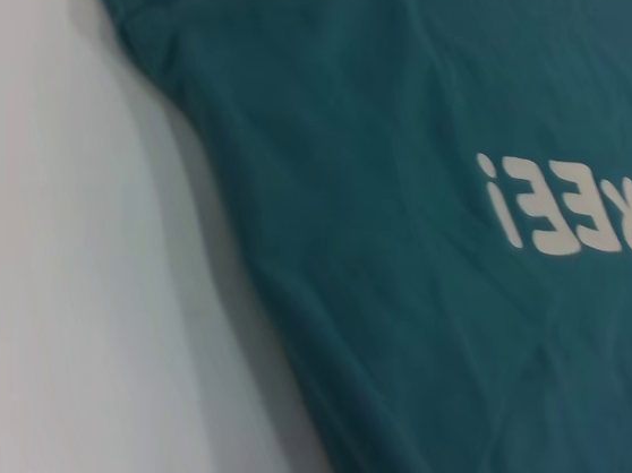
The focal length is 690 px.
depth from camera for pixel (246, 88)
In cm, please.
26.6 cm.

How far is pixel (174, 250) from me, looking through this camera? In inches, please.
8.7 in.

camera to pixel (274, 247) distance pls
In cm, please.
23.4 cm.

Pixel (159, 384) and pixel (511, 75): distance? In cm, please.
28.7 cm.

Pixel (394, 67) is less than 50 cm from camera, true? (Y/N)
Y.

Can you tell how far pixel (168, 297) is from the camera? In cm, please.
21.3 cm.

